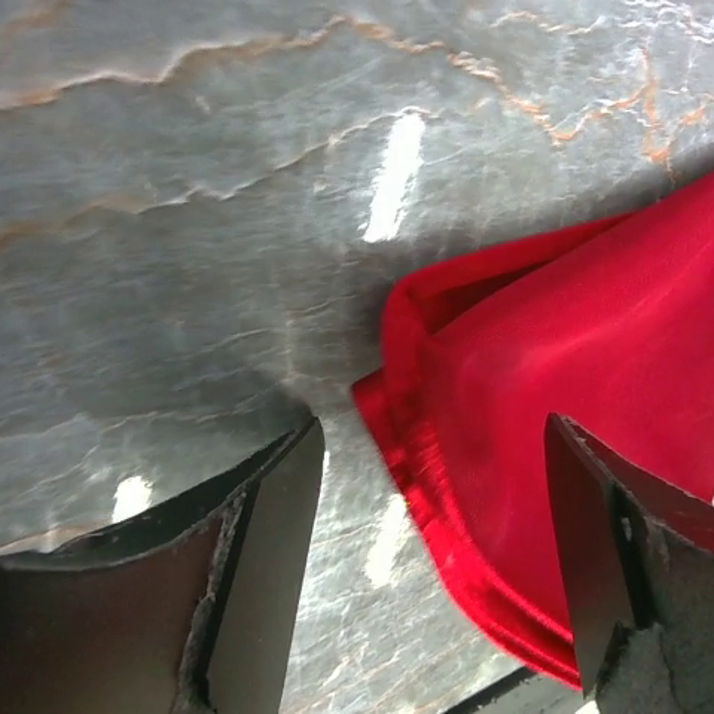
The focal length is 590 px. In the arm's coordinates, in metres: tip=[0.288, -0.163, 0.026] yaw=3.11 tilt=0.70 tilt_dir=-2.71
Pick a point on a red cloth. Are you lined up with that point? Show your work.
Red cloth: at (632, 323)
Spot straight below the gripper: (410, 413)
Gap right in the image ~ 0.092 m
Gap up in the image ~ -0.003 m
Image right, in the arm's axes = (cos(yaw), sin(yaw)) = (cos(3.11), sin(3.11)) = (-1.000, 0.032)
Image up, in the arm's axes = (-sin(yaw), cos(yaw)) = (-0.032, -1.000)
Move = gap right * image right + gap up * image up = 0.092 * (-1.000, 0.032) + (-0.003) * (-0.032, -1.000) = (-0.092, 0.006) m
Goal = tip + move = (0.288, -0.163) + (-0.092, 0.006) = (0.196, -0.157) m
Distance to move = sqrt((-0.092)**2 + 0.006**2) = 0.092 m
Lined up (within 0.02 m)? 0.092 >= 0.02, so no
